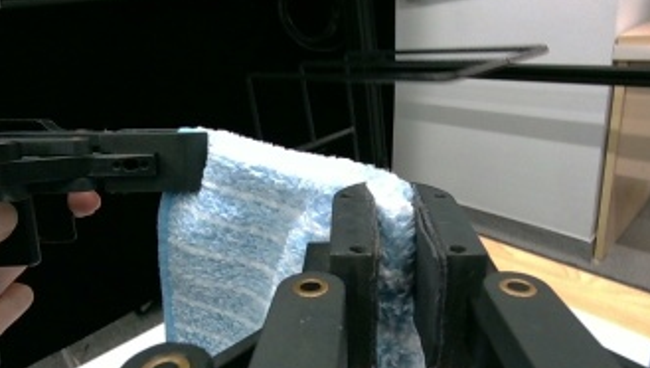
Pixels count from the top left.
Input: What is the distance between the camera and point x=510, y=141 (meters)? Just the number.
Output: 1.477
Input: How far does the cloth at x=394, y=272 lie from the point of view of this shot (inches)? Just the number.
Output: 3.8
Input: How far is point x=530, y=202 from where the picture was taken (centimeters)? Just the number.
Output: 149.9
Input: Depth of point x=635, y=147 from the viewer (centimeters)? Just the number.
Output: 121.3
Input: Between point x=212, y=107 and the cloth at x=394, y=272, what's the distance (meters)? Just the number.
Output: 1.354
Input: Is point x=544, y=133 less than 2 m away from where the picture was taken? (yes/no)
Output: Yes
